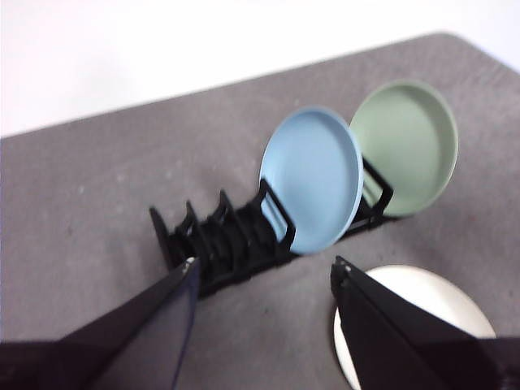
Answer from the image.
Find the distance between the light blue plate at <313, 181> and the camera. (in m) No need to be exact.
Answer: 0.54
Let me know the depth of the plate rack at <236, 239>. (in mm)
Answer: 552
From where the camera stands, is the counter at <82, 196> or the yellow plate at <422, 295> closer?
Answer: yellow plate
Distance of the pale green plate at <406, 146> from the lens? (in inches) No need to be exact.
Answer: 22
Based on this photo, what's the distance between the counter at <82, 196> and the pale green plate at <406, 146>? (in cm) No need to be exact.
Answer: 53
